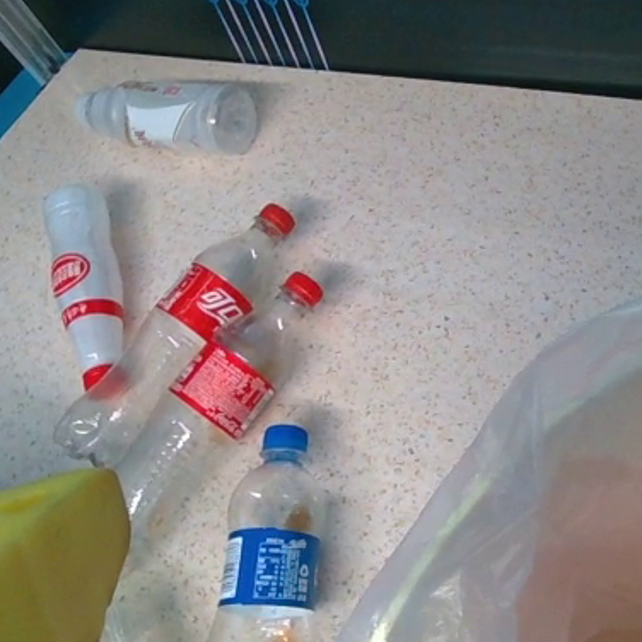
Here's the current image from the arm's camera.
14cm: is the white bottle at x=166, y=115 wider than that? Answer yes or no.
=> No.
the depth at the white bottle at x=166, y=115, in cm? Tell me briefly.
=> The white bottle at x=166, y=115 appears at a camera distance of 63.7cm.
